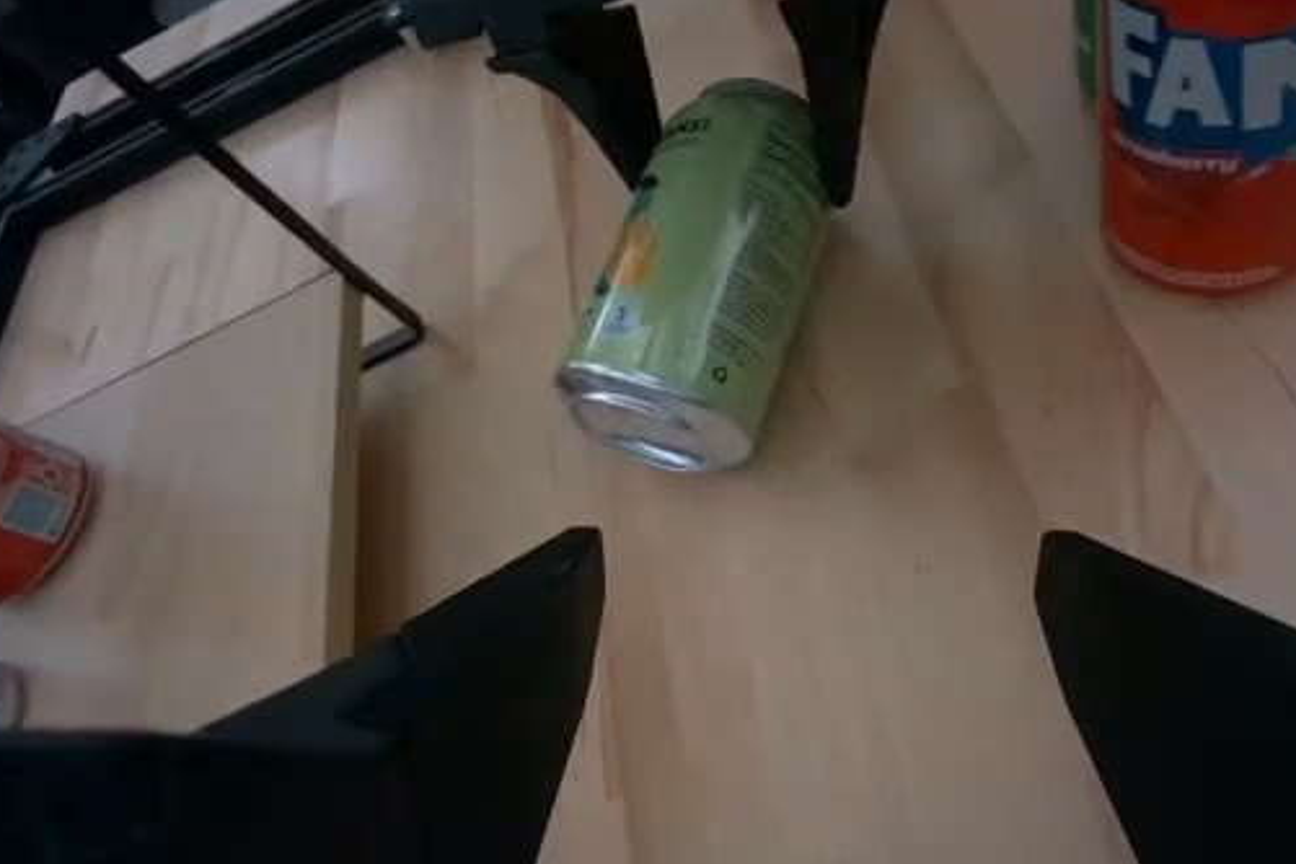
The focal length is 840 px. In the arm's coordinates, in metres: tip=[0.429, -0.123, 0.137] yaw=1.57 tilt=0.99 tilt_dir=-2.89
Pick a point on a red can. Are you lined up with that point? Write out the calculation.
Red can: at (3, 482)
Where the gripper would land, going straight down: (977, 775)
Offset right in the image: about -0.311 m
Offset up in the image: about 0.102 m
Image right, in the arm's axes = (cos(yaw), sin(yaw)) = (cos(1.57), sin(1.57)) = (0.001, 1.000)
Image up, in the arm's axes = (-sin(yaw), cos(yaw)) = (-1.000, 0.001)
Move = offset right * image right + offset up * image up = -0.311 * (0.001, 1.000) + 0.102 * (-1.000, 0.001) = (-0.102, -0.311) m
New position = tip + move = (0.429, -0.123) + (-0.102, -0.311) = (0.327, -0.434) m
Distance to move = sqrt((-0.102)^2 + (-0.311)^2) = 0.327 m
Lined up (within 0.02 m)? 0.327 >= 0.02, so no
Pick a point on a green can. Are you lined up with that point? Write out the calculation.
Green can: at (686, 324)
Where the gripper would land, going straight down: (977, 775)
Offset right in the image: about -0.055 m
Offset up in the image: about 0.111 m
Image right, in the arm's axes = (cos(yaw), sin(yaw)) = (cos(1.57), sin(1.57)) = (0.001, 1.000)
Image up, in the arm's axes = (-sin(yaw), cos(yaw)) = (-1.000, 0.001)
Move = offset right * image right + offset up * image up = -0.055 * (0.001, 1.000) + 0.111 * (-1.000, 0.001) = (-0.111, -0.055) m
New position = tip + move = (0.429, -0.123) + (-0.111, -0.055) = (0.318, -0.178) m
Distance to move = sqrt((-0.111)^2 + (-0.055)^2) = 0.124 m
Lined up (within 0.02 m)? 0.124 >= 0.02, so no
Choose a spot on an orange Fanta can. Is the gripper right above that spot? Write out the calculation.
Orange Fanta can: at (1255, 40)
Where the gripper would land, going straight down: (977, 775)
Offset right in the image: about 0.088 m
Offset up in the image: about 0.113 m
Image right, in the arm's axes = (cos(yaw), sin(yaw)) = (cos(1.57), sin(1.57)) = (0.001, 1.000)
Image up, in the arm's axes = (-sin(yaw), cos(yaw)) = (-1.000, 0.001)
Move = offset right * image right + offset up * image up = 0.088 * (0.001, 1.000) + 0.113 * (-1.000, 0.001) = (-0.113, 0.088) m
New position = tip + move = (0.429, -0.123) + (-0.113, 0.088) = (0.316, -0.035) m
Distance to move = sqrt((-0.113)^2 + 0.088^2) = 0.143 m
Lined up (within 0.02 m)? 0.143 >= 0.02, so no
